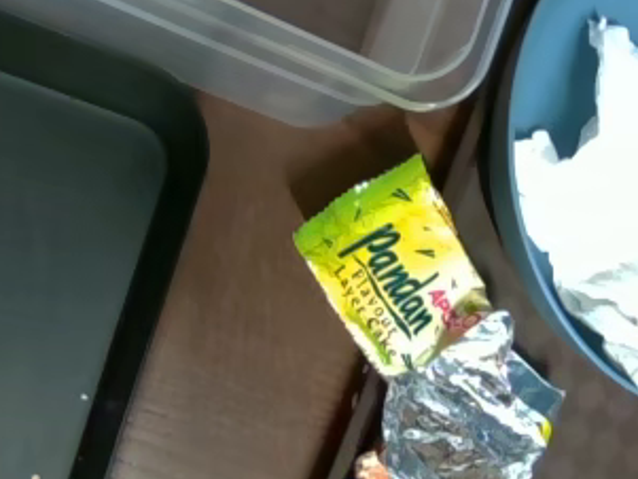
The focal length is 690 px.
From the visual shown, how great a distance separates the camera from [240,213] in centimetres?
25.7

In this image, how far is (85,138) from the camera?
241 mm

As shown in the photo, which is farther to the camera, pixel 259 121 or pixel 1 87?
pixel 259 121

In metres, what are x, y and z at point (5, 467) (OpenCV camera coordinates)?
(-0.105, 0.077, 0.231)

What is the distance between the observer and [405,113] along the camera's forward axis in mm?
276

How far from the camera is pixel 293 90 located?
0.22 meters

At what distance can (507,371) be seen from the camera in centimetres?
26.2

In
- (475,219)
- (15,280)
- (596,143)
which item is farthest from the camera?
(475,219)

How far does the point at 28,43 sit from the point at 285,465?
6.81 inches

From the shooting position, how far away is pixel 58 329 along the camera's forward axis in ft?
0.78

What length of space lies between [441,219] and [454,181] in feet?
0.11

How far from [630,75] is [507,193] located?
3.45 inches

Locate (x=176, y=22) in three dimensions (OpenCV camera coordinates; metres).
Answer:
(-0.035, -0.054, 0.176)

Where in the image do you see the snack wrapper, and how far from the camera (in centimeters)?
(395, 289), 24.6 centimeters

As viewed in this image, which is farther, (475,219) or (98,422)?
(475,219)

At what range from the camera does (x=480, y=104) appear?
28.1cm

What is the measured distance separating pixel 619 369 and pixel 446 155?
10.8 cm

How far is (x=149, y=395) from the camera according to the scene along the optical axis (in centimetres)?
24.6
